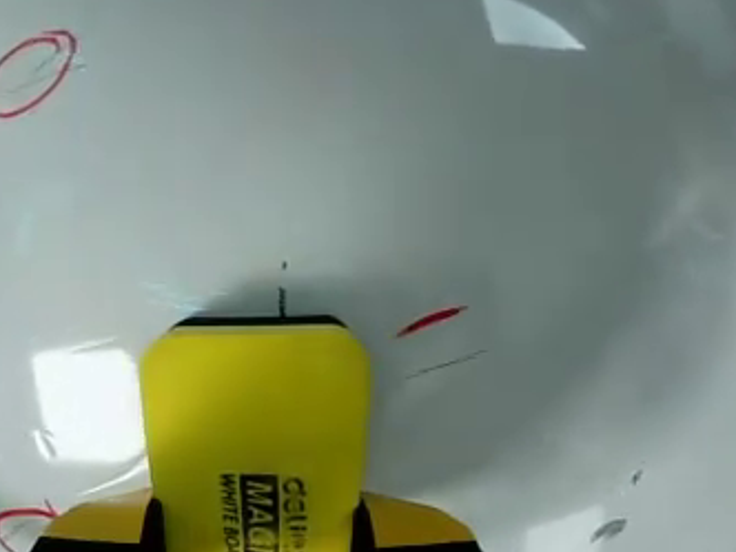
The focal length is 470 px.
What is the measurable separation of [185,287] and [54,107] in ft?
0.225

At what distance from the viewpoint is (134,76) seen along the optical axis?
111 millimetres

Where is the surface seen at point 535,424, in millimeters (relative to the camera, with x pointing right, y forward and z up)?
(53, 131, -43)

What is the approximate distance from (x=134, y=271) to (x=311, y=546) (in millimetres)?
83

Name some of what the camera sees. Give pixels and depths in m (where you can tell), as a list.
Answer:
- partly hidden red ring [21, 524]
- yellow eraser [258, 451]: 0.087 m
- whole red circle [29, 74]: 0.106 m
- whiteboard [579, 151]: 0.130 m

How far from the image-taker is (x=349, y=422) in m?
0.090

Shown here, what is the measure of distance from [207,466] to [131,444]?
0.152 feet

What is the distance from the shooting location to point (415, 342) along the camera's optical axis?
124mm

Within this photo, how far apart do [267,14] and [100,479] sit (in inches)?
5.75

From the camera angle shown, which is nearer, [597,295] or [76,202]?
[76,202]

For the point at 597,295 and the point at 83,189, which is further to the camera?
the point at 597,295

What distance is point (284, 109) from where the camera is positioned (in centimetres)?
11.7

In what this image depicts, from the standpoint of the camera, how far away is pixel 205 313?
11.6cm

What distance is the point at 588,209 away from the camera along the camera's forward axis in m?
0.131

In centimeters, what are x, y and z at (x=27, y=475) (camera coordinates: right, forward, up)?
(-10.5, 10.9, -6.4)

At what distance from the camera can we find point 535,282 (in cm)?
12.9

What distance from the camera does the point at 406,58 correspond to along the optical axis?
0.122m
